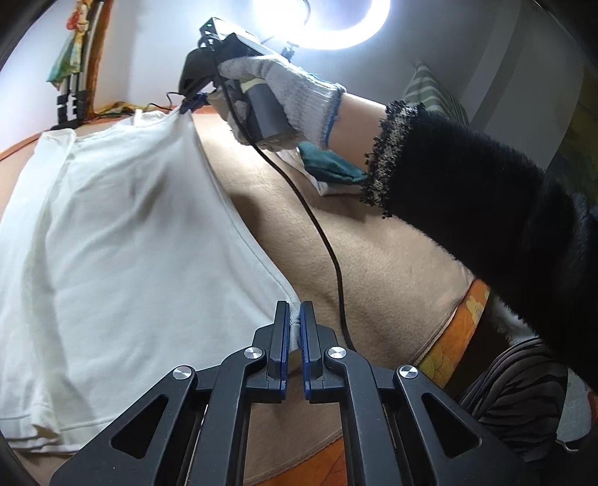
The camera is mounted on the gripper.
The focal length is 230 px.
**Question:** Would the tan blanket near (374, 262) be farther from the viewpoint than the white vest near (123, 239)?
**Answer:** yes

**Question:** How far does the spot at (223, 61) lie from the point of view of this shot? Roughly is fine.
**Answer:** 16 cm

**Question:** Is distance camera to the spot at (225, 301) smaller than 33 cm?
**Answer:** yes

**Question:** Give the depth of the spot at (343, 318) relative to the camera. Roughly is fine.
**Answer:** 18 cm

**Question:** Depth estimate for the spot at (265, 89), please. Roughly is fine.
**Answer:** 17 cm

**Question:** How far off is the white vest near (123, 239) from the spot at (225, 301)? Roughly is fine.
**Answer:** 10 cm

